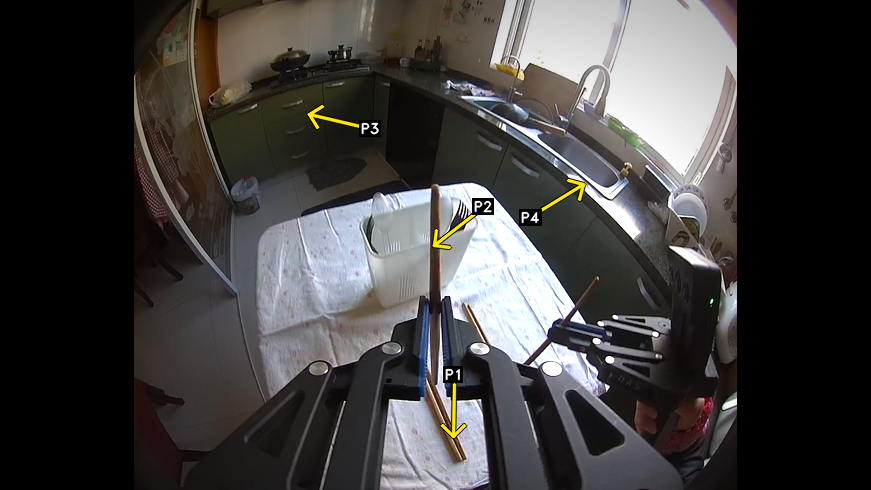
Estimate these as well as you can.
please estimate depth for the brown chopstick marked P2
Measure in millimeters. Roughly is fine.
~127 mm.
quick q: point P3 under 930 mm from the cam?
No.
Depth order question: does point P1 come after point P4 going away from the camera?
No.
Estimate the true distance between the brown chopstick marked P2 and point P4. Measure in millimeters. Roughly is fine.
~707 mm.
